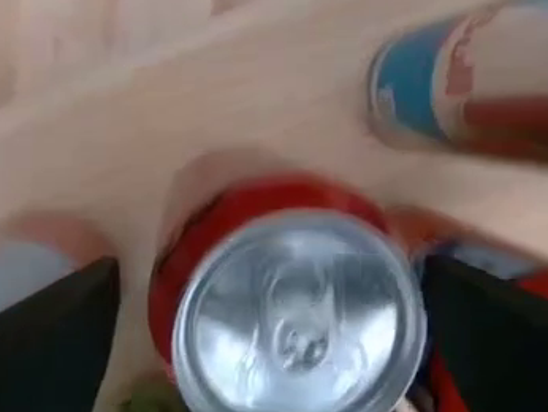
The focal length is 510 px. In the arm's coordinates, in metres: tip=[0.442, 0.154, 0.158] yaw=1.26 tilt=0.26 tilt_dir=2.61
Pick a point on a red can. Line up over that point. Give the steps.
Red can: pixel (420, 225)
Going straight down, the gripper lands at: (279, 273)
Offset right in the image: about 0.074 m
Offset up in the image: about -0.009 m (measured in the arm's xy plane; from this camera angle, the point appears above the landing spot)
Image right, in the arm's axes = (cos(yaw), sin(yaw)) = (cos(1.26), sin(1.26)) = (0.306, 0.952)
Image up, in the arm's axes = (-sin(yaw), cos(yaw)) = (-0.952, 0.306)
Move = offset right * image right + offset up * image up = 0.074 * (0.306, 0.952) + (-0.009) * (-0.952, 0.306) = (0.031, 0.068) m
New position = tip + move = (0.442, 0.154) + (0.031, 0.068) = (0.473, 0.222) m
Length of the move = sqrt(0.031^2 + 0.068^2) = 0.075 m
Lined up before the move (within 0.02 m)? 0.075 >= 0.02, so no
